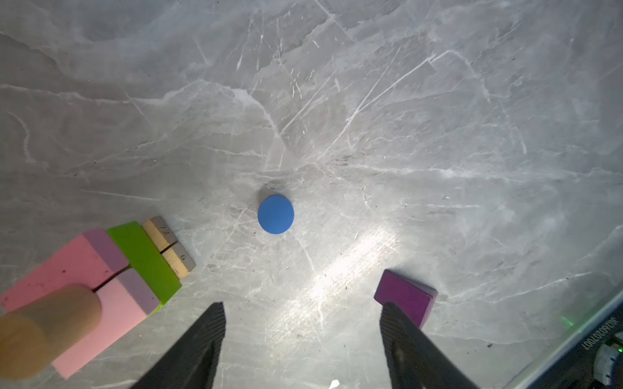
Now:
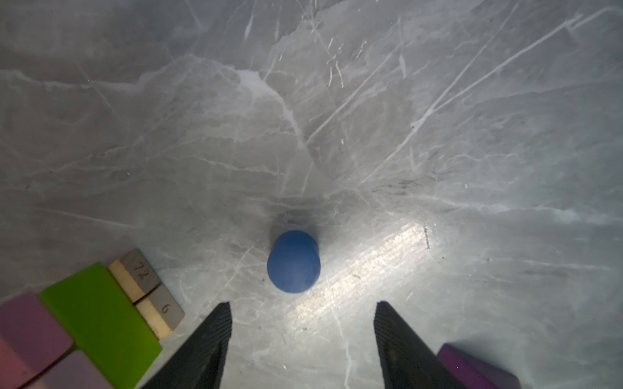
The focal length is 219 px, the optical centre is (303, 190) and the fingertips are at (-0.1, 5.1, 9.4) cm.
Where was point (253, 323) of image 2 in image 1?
[248, 267]
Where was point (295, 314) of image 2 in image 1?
[278, 257]
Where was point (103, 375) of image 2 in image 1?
[149, 287]
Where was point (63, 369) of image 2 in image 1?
[127, 276]
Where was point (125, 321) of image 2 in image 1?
[157, 261]
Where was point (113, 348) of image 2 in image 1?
[152, 274]
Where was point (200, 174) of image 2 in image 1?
[207, 158]
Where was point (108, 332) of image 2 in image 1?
[148, 264]
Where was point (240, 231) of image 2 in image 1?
[237, 198]
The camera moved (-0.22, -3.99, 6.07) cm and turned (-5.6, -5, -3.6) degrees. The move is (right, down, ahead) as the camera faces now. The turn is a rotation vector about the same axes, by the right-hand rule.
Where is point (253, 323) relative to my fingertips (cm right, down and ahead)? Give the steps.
Same point in image 1: (248, 267)
Lens distortion: small
With the camera's turn undone = (248, 267) rotated by (5.6, 5, 3.6) degrees = (265, 240)
Parallax in y = 240 - 323 = -83 px
Pixels from centre = 240 - 190 = 50 px
Depth = (focal length × move down - pixels from centre × move ahead) / parallax = (219 × (-3.99) - 50 × 6.07) / (-83) = (-873.81 - 303.5) / (-83) = -1177.31 / (-83) = 14.2 cm
Right of the camera ≈ -3.2 cm
Down from the camera ≈ 8.1 cm
Offset = (right, down, depth) - fingertips = (-3.2, 8.1, 14.2) - (-0.1, 5.1, 9.4) = (-3.1, 3.0, 4.8) cm
If I closed now, would that point be between the fingertips? no
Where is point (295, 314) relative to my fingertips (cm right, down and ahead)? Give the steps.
Same point in image 1: (278, 257)
Lens distortion: small
With the camera's turn undone = (278, 257) rotated by (5.6, 5, 3.6) degrees = (294, 233)
Parallax in y = 233 - 314 = -81 px
Pixels from centre = 233 - 190 = 43 px
Depth = (focal length × move down - pixels from centre × move ahead) / parallax = (219 × (-3.99) - 43 × 6.07) / (-81) = (-873.81 - 261.01) / (-81) = -1134.82 / (-81) = 14.0 cm
Right of the camera ≈ -0.5 cm
Down from the camera ≈ 7.4 cm
Offset = (right, down, depth) - fingertips = (-0.5, 7.4, 14.0) - (-0.1, 5.1, 9.4) = (-0.4, 2.3, 4.6) cm
If I closed now, would that point be between the fingertips? no
